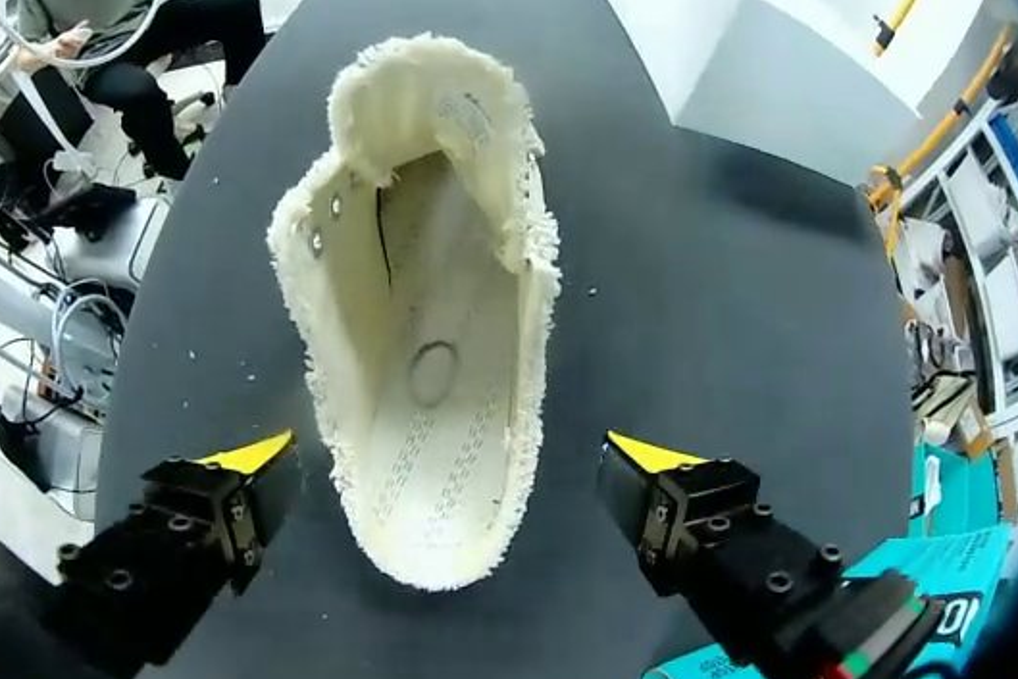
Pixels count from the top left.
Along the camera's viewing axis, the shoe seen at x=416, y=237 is 0.213 m out.
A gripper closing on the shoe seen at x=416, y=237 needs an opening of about 0.076 m.
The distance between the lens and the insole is 0.169 m.
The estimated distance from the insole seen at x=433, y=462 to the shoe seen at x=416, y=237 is 0.114 m.
